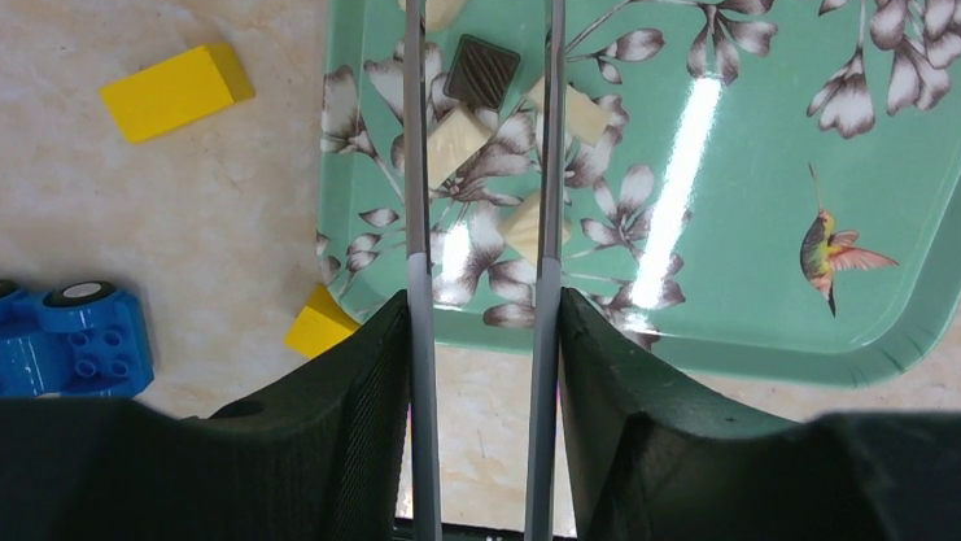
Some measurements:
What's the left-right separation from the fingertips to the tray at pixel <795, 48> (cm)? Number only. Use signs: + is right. 13.5
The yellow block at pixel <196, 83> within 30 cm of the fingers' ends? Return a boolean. True
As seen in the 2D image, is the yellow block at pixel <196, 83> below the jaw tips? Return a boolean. False
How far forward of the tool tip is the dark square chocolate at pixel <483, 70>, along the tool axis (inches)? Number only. 4.6
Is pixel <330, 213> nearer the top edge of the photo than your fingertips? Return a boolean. True
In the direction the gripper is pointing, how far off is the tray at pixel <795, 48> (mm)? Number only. 136
